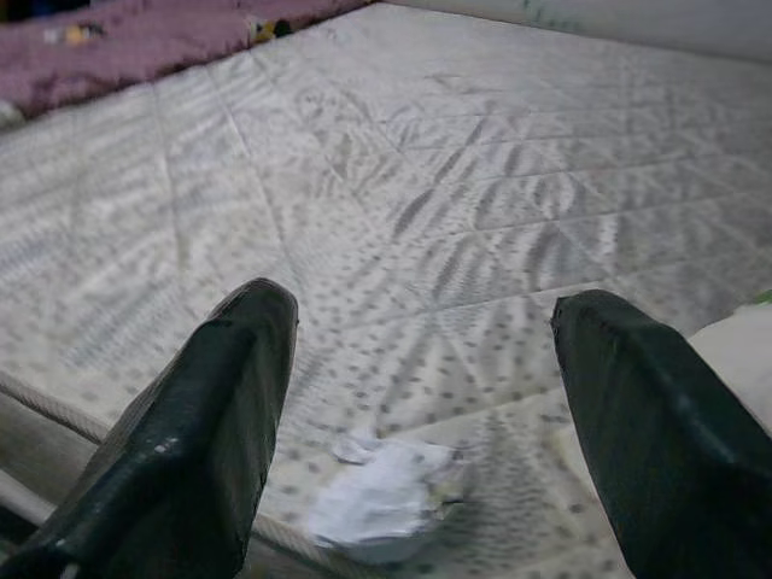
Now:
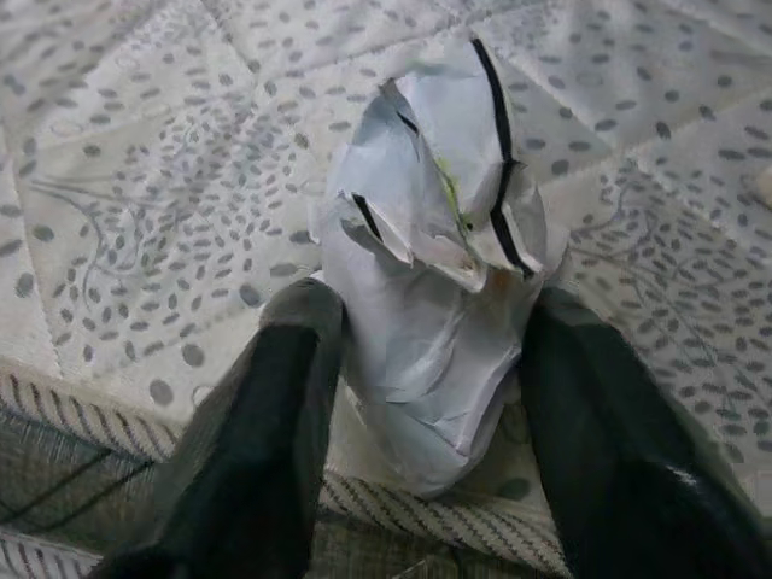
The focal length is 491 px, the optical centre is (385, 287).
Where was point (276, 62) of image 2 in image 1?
[327, 322]
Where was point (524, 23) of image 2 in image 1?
[463, 317]
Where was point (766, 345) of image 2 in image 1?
[523, 519]
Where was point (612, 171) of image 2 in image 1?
[482, 417]
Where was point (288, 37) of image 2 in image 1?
[336, 307]
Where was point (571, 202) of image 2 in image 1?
[457, 431]
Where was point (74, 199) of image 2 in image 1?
hidden
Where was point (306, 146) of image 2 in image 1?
[335, 378]
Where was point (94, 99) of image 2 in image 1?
hidden
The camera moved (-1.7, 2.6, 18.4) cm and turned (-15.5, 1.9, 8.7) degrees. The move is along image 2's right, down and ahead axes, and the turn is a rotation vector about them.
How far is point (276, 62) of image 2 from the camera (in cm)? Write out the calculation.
Same point in image 1: (327, 322)
Lens distortion: small
Without the rotation = (327, 322) rotated by (15.5, -1.9, -8.7) degrees = (305, 198)
Shift in y = 198 - 62 = 136 px
Pixels from centre = 198 - 287 = -89 px
Depth = (focal length · move down - pixels from centre · move ahead) / shift = (491 · 2.6 - (-89) · 18.4) / 136 = (1276.6 - (-1637.6)) / 136 = 2914.2 / 136 = 21.4 cm
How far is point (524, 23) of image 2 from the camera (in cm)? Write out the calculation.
Same point in image 1: (463, 317)
Lens distortion: small
Without the rotation = (463, 317) rotated by (15.5, -1.9, -8.7) degrees = (441, 172)
Shift in y = 172 - 23 = 149 px
Pixels from centre = 172 - 287 = -115 px
Depth = (focal length · move down - pixels from centre · move ahead) / shift = (491 · 2.6 - (-115) · 18.4) / 149 = (1276.6 - (-2116)) / 149 = 3392.6 / 149 = 22.8 cm
